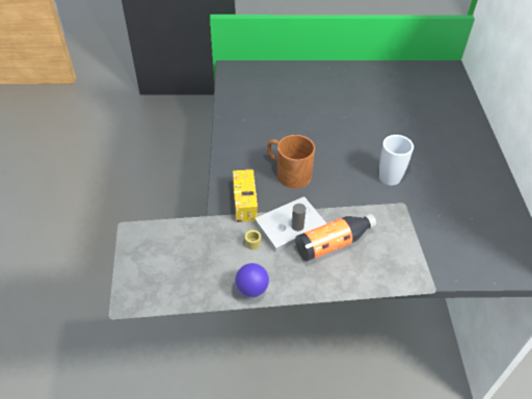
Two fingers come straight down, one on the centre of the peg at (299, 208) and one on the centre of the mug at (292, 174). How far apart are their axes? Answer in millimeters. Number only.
170
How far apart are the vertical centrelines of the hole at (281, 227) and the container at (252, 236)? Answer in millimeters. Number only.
67
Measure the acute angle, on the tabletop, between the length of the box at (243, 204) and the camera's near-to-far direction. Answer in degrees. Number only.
7
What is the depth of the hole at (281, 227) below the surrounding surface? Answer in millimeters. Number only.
17
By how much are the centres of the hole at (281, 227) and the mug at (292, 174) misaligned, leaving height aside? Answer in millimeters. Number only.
178
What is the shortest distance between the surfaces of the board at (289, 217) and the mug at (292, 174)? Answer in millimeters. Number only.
45
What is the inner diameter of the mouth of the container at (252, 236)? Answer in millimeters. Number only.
27
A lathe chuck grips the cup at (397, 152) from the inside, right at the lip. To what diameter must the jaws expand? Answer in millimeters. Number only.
61
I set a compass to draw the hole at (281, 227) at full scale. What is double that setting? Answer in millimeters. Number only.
21
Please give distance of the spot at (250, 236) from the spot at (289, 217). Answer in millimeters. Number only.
95
